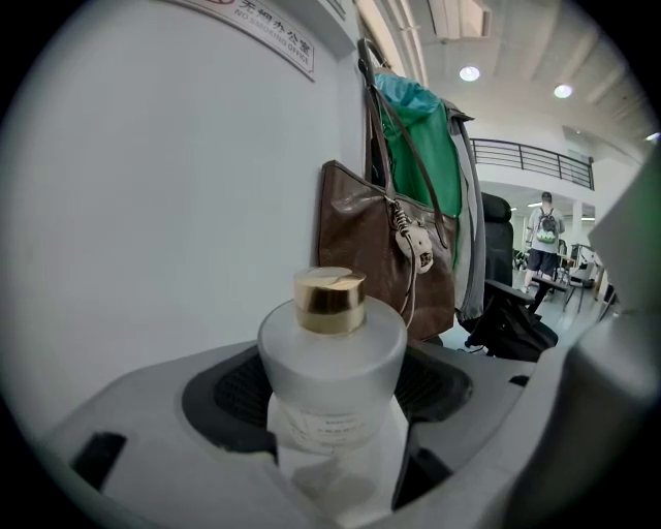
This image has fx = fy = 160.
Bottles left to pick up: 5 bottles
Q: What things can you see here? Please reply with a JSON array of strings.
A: ["bottle", "handbag", "skull-shaped charm", "hanging clothes", "wall sign", "office chair", "black bag", "person with a backpack", "railing", "ceiling lights"]
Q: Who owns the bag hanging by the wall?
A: I can't tell from the photo.
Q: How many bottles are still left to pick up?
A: There are 5 bottles left to pick up.
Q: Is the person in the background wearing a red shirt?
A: No, the shirt is light-coloured.
Q: Depth to the brown bag located at (372, 248), please.
A: Around 211mm
